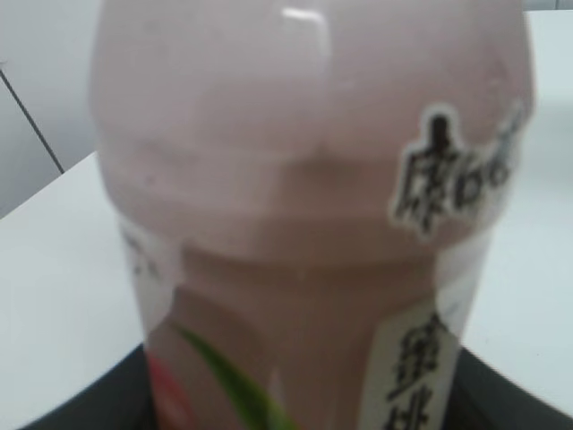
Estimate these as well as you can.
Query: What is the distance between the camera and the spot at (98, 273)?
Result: It's 0.288 metres away.
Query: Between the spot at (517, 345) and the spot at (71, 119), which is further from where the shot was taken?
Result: I'd go with the spot at (71, 119).
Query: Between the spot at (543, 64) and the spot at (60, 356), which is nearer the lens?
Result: The spot at (60, 356) is closer to the camera.
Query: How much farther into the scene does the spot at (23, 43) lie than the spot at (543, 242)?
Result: Depth difference is 0.214 metres.
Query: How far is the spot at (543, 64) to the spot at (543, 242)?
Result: The distance is about 0.216 metres.
